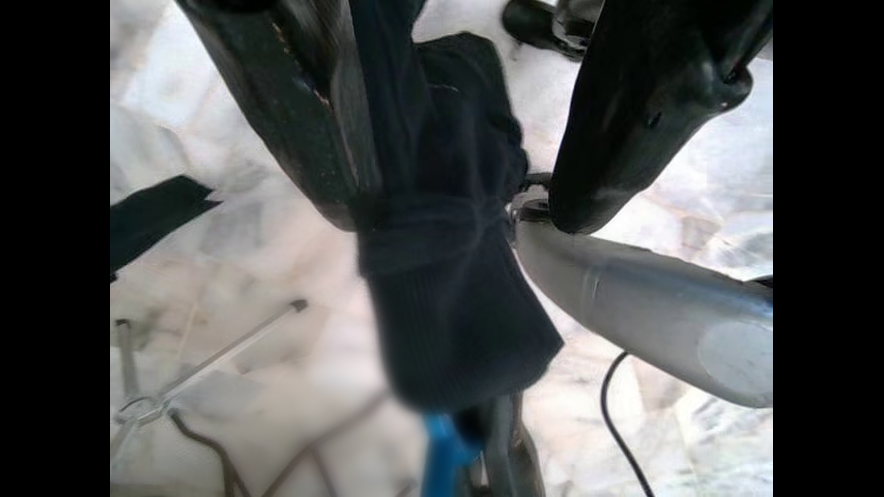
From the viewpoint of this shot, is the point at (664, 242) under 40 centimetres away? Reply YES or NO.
NO.
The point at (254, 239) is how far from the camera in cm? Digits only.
93.1
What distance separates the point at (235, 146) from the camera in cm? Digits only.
83.8
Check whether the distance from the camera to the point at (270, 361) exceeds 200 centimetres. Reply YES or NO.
NO.
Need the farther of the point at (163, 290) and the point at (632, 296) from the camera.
point at (163, 290)
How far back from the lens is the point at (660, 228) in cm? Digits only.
96.2
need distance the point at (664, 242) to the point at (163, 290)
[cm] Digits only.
119.0
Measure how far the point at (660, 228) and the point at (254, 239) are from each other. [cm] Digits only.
93.4
